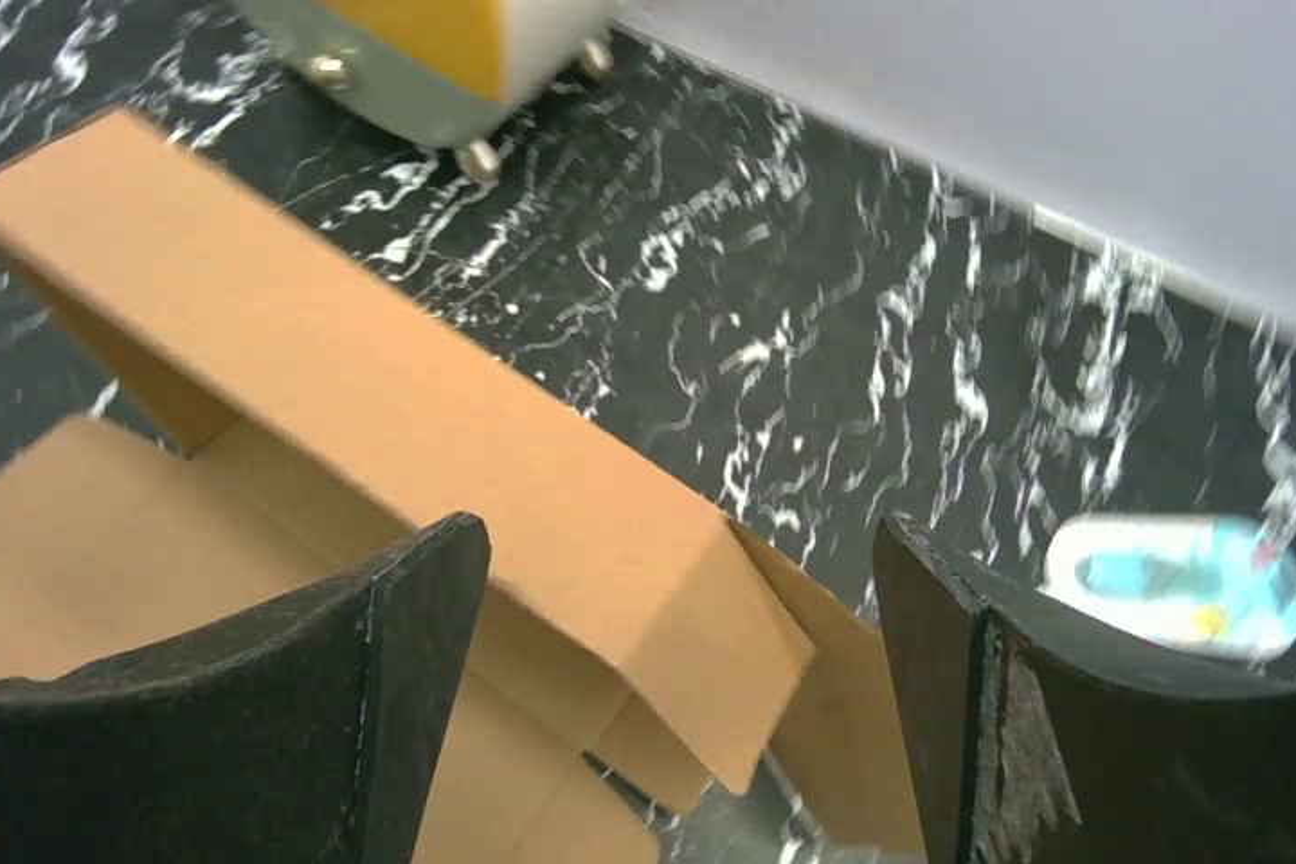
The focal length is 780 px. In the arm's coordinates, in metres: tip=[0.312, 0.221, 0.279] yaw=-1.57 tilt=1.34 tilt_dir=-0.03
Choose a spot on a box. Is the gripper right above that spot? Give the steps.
Box: at (668, 652)
Where the gripper would land: (651, 623)
Gap right in the picture ≈ 0.005 m
Gap up in the picture ≈ -0.007 m
Picture right, in the arm's axes = (cos(yaw), sin(yaw)) = (cos(-1.57), sin(-1.57)) = (0.001, -1.000)
Picture up, in the arm's axes = (-sin(yaw), cos(yaw)) = (1.000, 0.001)
Move = gap right × picture right + gap up × picture up = 0.005 × (0.001, -1.000) + (-0.007) × (1.000, 0.001) = (-0.007, -0.005) m
New position = tip + move = (0.312, 0.221) + (-0.007, -0.005) = (0.305, 0.216) m
Length of the move = √((-0.007)² + (-0.005)²) = 0.009 m
Lined up (within 0.02 m)? 0.009 < 0.02, so yes
